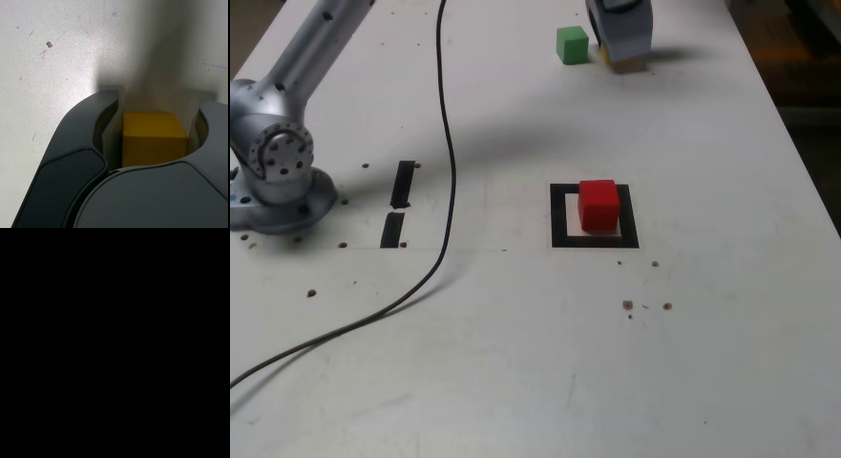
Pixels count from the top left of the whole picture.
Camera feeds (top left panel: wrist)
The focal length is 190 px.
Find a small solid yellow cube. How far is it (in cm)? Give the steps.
Position in the image: (154, 138)
Opposite edges: (122, 139), (187, 140)
Apparent size = sqrt((187 - 122)^2 + (140 - 139)^2) = 65 px
Actual size: about 3.9 cm
Distance from the camera = focal length * actual size / apparent size = 190 * 3.9 / 65 = 11.4 cm
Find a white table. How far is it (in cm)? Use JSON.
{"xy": [34, 72], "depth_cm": 14.3}
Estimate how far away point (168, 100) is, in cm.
14.6
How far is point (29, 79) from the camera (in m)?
0.145
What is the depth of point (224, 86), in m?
0.139
